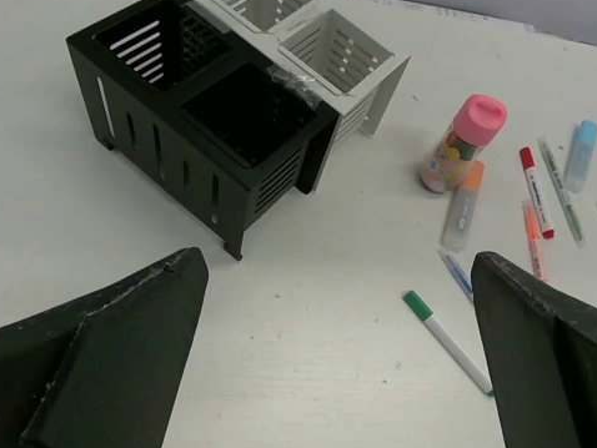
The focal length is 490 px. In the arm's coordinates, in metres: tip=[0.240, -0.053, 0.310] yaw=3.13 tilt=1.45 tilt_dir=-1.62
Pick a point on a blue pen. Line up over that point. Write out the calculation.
Blue pen: pixel (453, 266)
Where the gripper would land: (243, 414)
Offset right in the picture ≈ 0.196 m
Offset up in the picture ≈ 0.150 m
Picture right, in the arm's axes = (cos(yaw), sin(yaw)) = (cos(3.13), sin(3.13)) = (-1.000, 0.012)
Picture up, in the arm's axes = (-sin(yaw), cos(yaw)) = (-0.012, -1.000)
Move = offset right · picture right + offset up · picture up = 0.196 · (-1.000, 0.012) + 0.150 · (-0.012, -1.000) = (-0.198, -0.148) m
New position = tip + move = (0.240, -0.053) + (-0.198, -0.148) = (0.042, -0.201) m
Distance to move = √((-0.198)² + (-0.148)²) = 0.247 m
Lined up before the move (within 0.02 m)? 0.247 ≥ 0.02, so no
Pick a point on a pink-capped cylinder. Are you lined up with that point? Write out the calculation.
Pink-capped cylinder: pixel (481, 116)
Where the gripper would land: (243, 414)
Offset right in the picture ≈ 0.175 m
Offset up in the picture ≈ 0.245 m
Picture right, in the arm's axes = (cos(yaw), sin(yaw)) = (cos(3.13), sin(3.13)) = (-1.000, 0.012)
Picture up, in the arm's axes = (-sin(yaw), cos(yaw)) = (-0.012, -1.000)
Move = offset right · picture right + offset up · picture up = 0.175 · (-1.000, 0.012) + 0.245 · (-0.012, -1.000) = (-0.178, -0.243) m
New position = tip + move = (0.240, -0.053) + (-0.178, -0.243) = (0.062, -0.296) m
Distance to move = √((-0.178)² + (-0.243)²) = 0.301 m
Lined up (within 0.02 m)? 0.301 ≥ 0.02, so no
